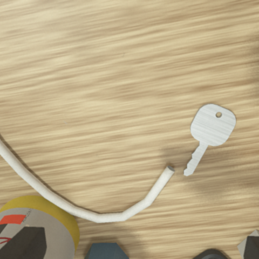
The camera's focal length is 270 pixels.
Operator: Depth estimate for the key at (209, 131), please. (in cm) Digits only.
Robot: 17
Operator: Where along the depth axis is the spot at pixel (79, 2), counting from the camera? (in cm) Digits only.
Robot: 15
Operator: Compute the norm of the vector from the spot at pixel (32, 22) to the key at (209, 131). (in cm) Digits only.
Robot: 13
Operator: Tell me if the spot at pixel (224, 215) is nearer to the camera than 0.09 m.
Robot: Nope
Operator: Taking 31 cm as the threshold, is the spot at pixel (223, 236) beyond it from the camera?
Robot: Nope
